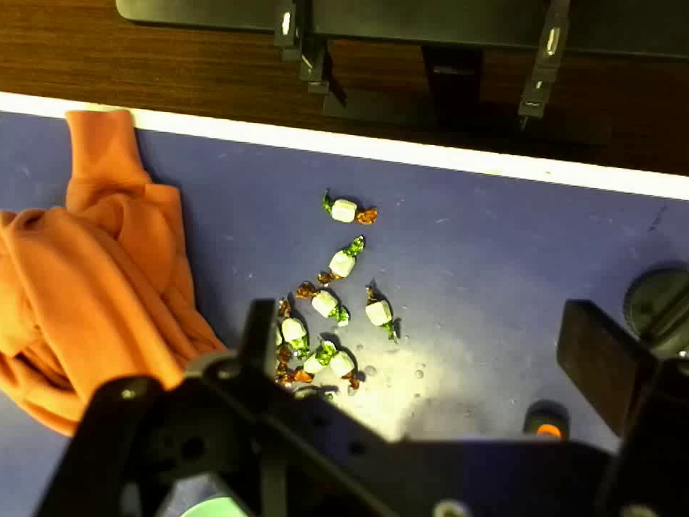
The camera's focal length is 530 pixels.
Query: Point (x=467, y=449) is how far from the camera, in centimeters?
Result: Roughly 9.5 centimeters.
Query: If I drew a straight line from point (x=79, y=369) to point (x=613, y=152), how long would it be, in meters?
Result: Roughly 1.129 meters.
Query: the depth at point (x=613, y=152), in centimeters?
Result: Roughly 116.7 centimeters.
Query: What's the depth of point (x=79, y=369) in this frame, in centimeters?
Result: Roughly 45.4 centimeters.
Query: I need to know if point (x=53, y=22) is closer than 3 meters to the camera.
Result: Yes.
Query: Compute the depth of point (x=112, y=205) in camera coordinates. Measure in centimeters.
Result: Roughly 52.5 centimeters.
